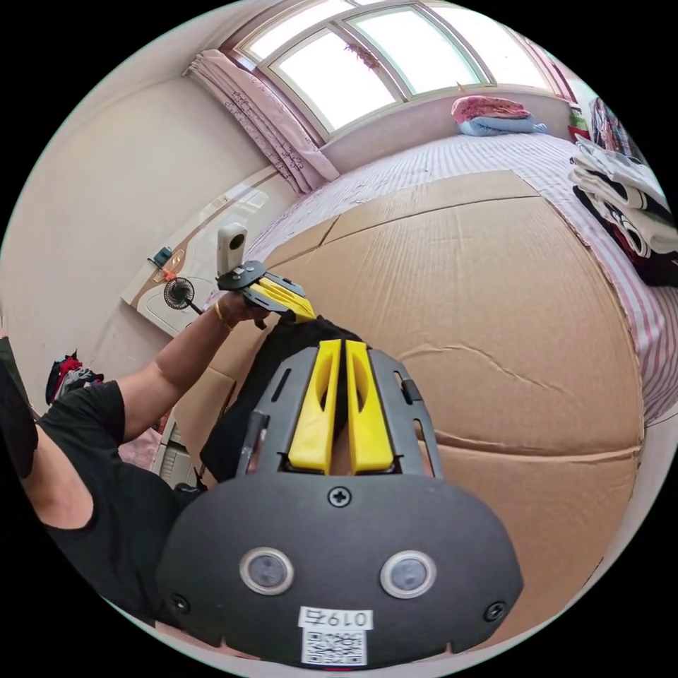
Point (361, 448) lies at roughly 0.06 m from the camera.
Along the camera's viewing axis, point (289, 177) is 2.20 m out.
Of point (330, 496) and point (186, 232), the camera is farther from point (186, 232).
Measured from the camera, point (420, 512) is 0.04 m away.
